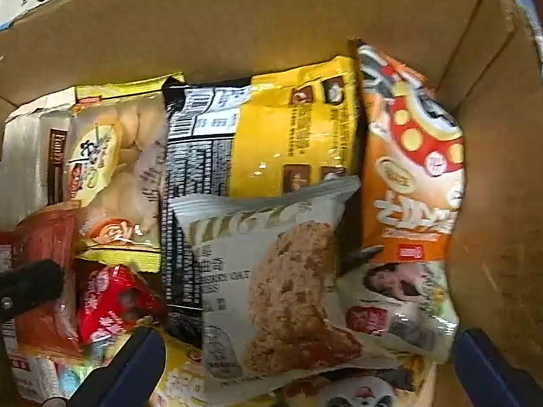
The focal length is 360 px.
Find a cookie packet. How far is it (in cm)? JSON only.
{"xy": [263, 254], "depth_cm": 12.8}
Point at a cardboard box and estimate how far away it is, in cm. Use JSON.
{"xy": [241, 14], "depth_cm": 14.6}
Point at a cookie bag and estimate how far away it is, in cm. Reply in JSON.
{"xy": [114, 148], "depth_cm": 17.8}
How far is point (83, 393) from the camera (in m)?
0.070
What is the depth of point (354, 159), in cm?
16.6
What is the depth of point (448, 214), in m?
0.168
